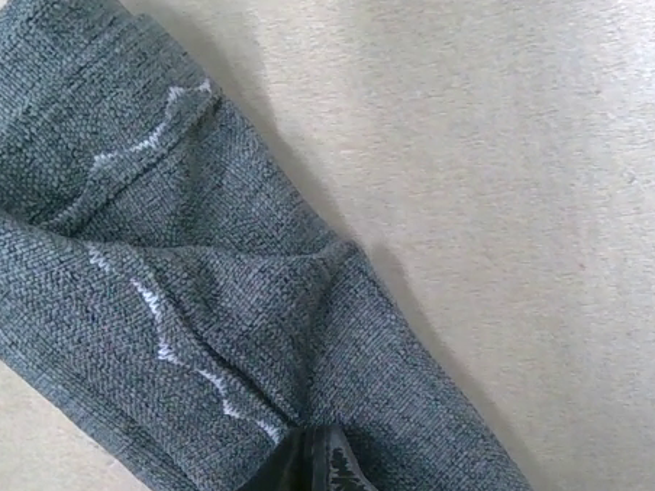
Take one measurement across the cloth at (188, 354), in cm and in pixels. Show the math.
Physical span ≈ 7.3 cm
Edge pixels: (98, 442), (324, 225)
Apparent span = sqrt((324 - 98)^2 + (442 - 225)^2) = 313 px
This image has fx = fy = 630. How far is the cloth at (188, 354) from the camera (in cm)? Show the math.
Distance = focal length * physical span / apparent span = 630 * 7.3 / 313 = 14.7 cm
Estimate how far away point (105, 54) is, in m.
0.13
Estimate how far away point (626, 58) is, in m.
0.14
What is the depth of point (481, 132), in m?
0.15
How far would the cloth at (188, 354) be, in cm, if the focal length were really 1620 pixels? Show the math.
Distance = focal length * physical span / apparent span = 1620 * 7.3 / 313 = 37.8 cm
